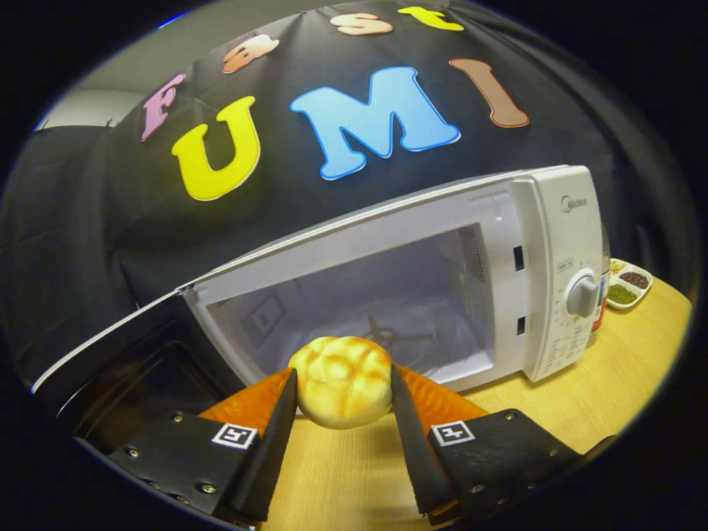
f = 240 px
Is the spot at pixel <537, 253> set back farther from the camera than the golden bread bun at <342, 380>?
yes
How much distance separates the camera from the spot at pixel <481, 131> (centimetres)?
41.8 cm
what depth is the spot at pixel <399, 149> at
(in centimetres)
45.3 cm
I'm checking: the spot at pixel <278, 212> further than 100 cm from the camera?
no
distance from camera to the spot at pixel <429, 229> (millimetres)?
141 mm
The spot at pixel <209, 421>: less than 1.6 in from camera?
no
